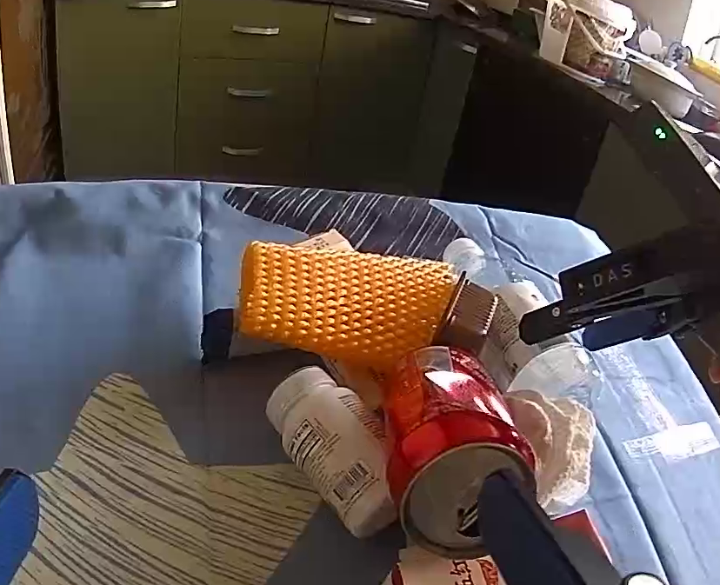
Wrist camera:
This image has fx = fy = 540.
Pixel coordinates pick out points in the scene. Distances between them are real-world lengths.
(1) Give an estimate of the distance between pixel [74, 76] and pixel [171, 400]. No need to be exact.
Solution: 1.62 meters
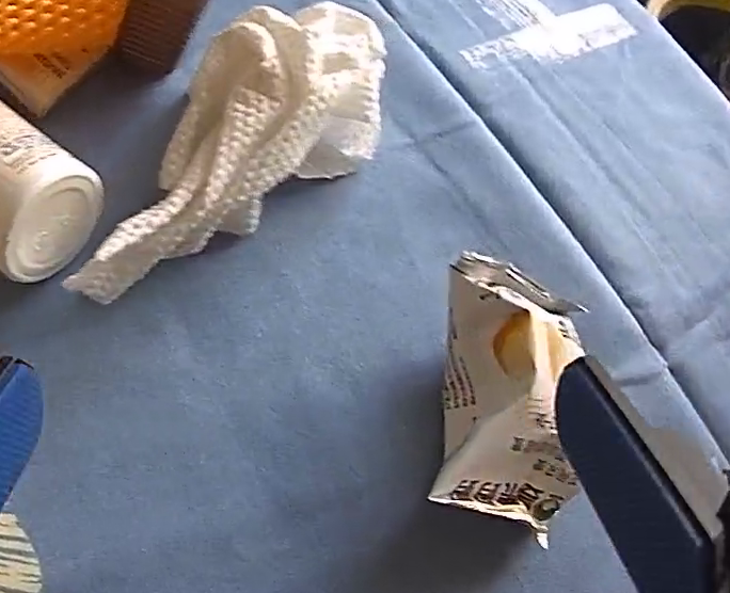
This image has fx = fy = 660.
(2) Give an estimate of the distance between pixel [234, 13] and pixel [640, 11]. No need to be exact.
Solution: 0.24 meters
